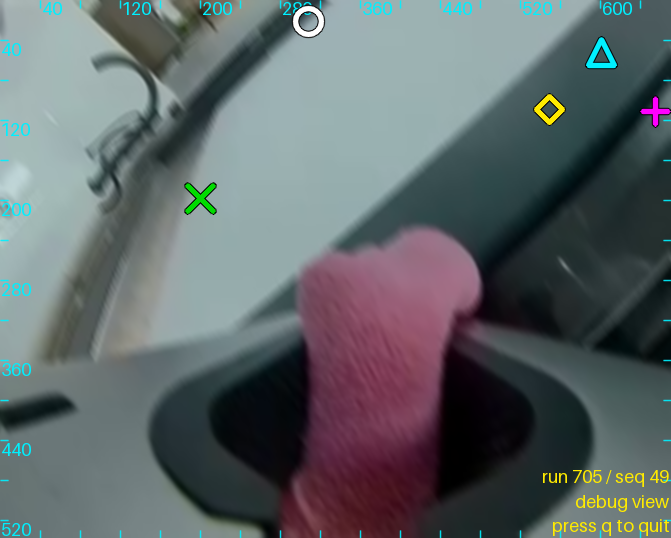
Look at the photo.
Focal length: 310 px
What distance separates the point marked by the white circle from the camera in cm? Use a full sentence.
Relative to the camera, the point marked by the white circle sits at a depth of 108.2 cm.
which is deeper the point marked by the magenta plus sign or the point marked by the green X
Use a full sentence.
Between the point marked by the magenta plus sign and the point marked by the green X, the more distant from the lens is the point marked by the green X.
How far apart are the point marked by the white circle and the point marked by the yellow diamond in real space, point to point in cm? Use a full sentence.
The point marked by the white circle and the point marked by the yellow diamond sit about 141.7 cm from each other.
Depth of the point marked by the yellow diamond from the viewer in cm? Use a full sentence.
The camera sees the point marked by the yellow diamond at a depth of 10.1 cm.
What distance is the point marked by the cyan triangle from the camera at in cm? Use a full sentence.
From the viewpoint of this photo, the point marked by the cyan triangle is 8.6 cm away.
